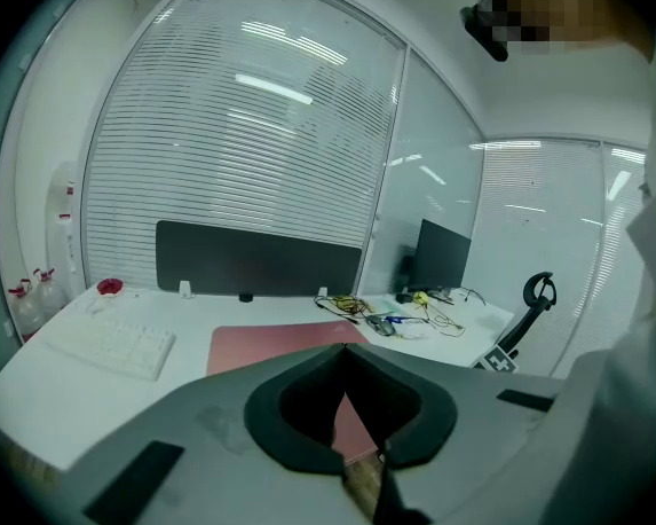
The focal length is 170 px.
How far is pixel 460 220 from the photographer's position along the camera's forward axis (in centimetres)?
119.6

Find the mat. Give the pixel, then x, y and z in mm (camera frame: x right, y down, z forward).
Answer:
(268, 344), at (-154, 209, 411)

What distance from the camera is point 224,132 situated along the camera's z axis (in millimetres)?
451

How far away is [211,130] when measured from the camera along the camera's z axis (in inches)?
16.88

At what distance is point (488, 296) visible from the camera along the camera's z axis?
1.174 metres

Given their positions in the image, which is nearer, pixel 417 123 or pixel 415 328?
pixel 415 328

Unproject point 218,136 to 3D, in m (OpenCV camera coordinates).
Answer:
(-0.370, -0.411, 0.447)

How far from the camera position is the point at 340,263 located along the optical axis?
741 mm

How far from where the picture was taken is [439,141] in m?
0.865

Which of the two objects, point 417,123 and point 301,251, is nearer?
point 301,251

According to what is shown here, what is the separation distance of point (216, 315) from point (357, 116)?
0.944m

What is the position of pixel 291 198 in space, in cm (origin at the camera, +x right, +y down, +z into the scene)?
(-13.9, -23.8, 62.1)

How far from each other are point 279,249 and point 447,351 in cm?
69.8

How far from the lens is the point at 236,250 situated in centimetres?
54.8

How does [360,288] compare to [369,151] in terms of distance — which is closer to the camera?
[369,151]

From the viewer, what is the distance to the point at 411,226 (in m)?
0.937

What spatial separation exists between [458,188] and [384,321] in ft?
4.060

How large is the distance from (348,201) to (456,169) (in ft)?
3.320
